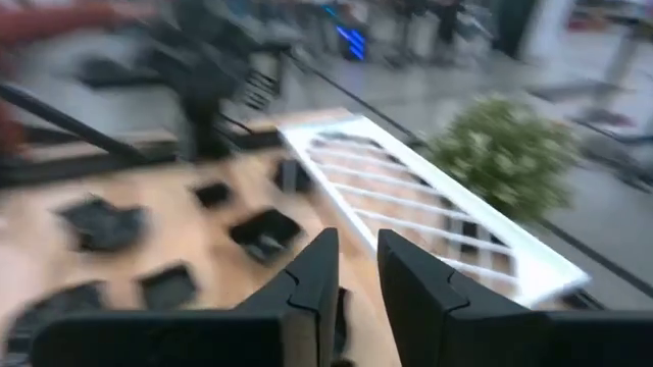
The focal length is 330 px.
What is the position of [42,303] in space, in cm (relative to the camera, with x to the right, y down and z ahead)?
(-29.7, 12.3, 34.2)

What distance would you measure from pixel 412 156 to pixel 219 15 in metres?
0.349

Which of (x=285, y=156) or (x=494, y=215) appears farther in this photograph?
(x=285, y=156)

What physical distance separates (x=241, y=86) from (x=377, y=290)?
35.5 cm

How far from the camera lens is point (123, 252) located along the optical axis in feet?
1.503

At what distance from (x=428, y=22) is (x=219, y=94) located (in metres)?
4.334

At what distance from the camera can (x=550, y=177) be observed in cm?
40.3

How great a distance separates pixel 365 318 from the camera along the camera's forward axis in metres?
0.394

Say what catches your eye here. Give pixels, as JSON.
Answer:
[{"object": "tray", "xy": [429, 213]}]

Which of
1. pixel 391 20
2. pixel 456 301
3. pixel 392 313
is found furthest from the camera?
pixel 391 20

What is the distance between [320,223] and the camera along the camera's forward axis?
54.4 centimetres

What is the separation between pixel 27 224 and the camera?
1.649 feet

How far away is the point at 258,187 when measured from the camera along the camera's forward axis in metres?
0.633

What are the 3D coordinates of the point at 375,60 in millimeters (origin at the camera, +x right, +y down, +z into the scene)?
(630, -1598, 4219)

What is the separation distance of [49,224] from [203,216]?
0.228 m

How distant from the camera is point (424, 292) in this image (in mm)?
66

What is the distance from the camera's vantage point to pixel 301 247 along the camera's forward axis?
0.493m

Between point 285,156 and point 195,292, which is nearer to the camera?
point 195,292
